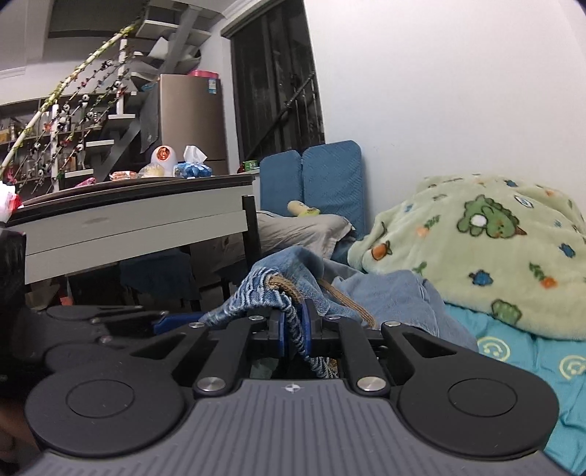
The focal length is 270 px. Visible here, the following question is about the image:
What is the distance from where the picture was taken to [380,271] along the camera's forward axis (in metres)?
0.673

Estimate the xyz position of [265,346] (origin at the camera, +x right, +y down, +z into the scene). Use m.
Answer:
(-0.009, 0.035, 0.083)

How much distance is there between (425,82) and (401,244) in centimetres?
83.0

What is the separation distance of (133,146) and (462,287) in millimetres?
2451

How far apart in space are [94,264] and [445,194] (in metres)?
1.005

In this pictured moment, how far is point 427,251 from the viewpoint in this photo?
0.606m

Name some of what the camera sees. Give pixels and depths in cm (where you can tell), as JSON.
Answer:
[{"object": "dark-topped table", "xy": [139, 209], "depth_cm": 62.3}, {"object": "teal bedsheet", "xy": [520, 351]}]

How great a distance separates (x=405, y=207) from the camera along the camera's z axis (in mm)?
849

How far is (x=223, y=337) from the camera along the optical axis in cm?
7.8

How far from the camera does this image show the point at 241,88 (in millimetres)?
1888

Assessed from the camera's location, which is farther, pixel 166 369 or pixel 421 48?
pixel 421 48

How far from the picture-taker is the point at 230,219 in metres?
0.834

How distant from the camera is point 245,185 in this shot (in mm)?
855

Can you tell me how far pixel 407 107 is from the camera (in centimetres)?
107.2

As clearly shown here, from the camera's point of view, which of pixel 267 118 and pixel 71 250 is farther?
pixel 267 118

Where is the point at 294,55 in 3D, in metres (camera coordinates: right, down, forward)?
(0.007, -1.201, 1.522)

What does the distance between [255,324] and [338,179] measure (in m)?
1.273

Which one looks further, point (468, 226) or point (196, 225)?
point (196, 225)
